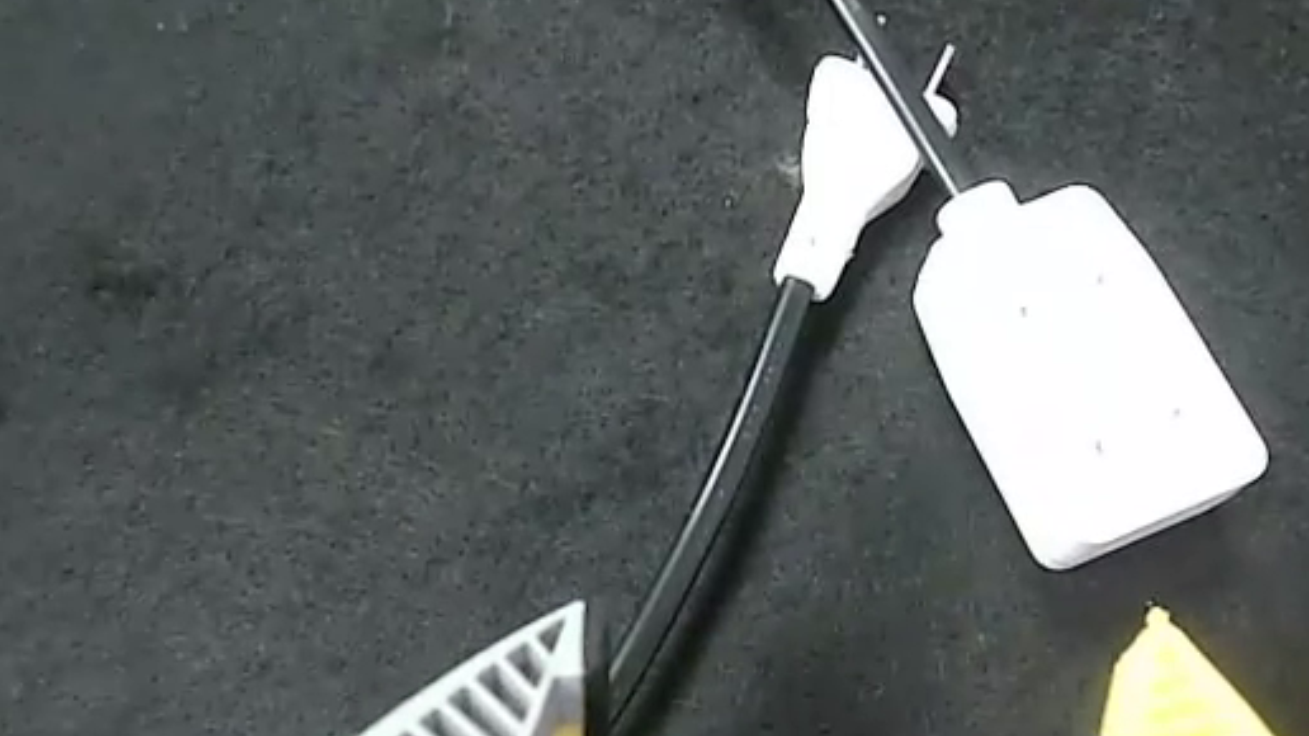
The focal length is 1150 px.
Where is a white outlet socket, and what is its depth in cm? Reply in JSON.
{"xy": [1084, 371], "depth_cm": 15.6}
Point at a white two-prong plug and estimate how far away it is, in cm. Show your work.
Pixel: (851, 163)
Endpoints: (802, 173), (905, 193)
Size in the image = √((905 − 802)² + (193 − 173)²) = 105 px
Real size ≈ 1.7 cm
Depth = focal length × real size / size in the image = 1150 × 1.7 / 105 = 18.6 cm
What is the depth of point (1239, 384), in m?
0.176
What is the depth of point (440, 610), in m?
0.171
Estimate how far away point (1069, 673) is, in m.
0.162
